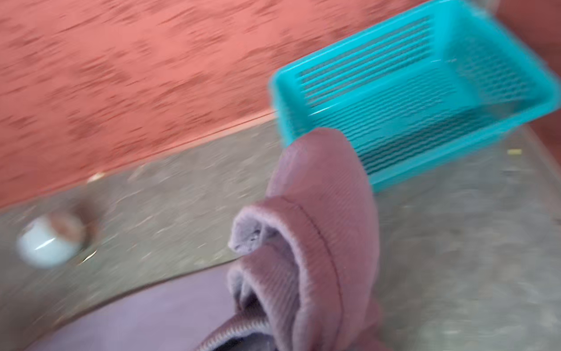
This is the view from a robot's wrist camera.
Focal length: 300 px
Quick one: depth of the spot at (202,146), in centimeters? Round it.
65 centimeters
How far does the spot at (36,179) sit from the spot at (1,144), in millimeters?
119 millimeters
